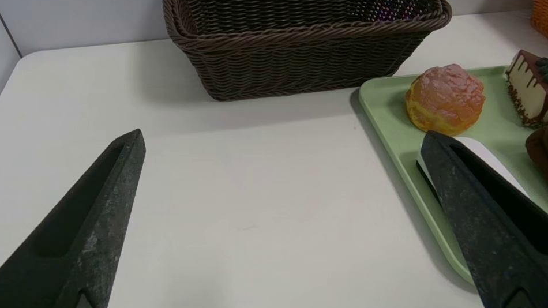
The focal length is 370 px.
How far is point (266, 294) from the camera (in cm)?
27.7
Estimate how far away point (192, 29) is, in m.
0.48
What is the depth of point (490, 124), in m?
0.40
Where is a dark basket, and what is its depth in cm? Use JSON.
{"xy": [239, 17], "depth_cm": 51.3}
